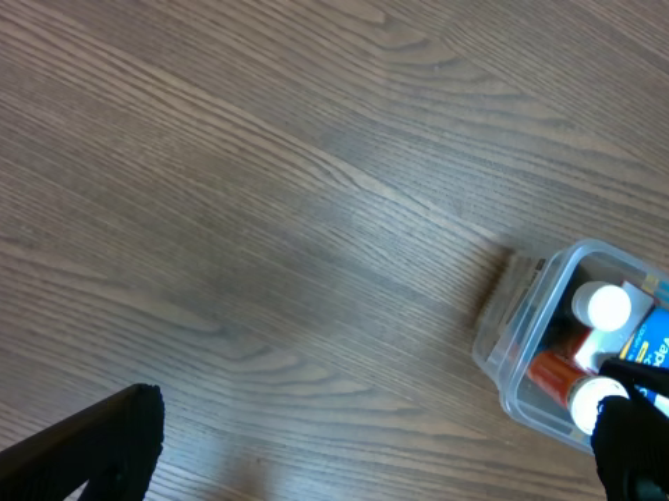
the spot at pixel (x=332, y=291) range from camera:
37 cm
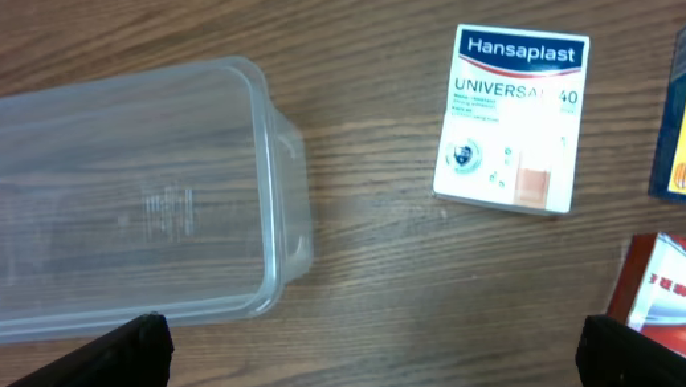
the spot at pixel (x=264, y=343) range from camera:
31 cm
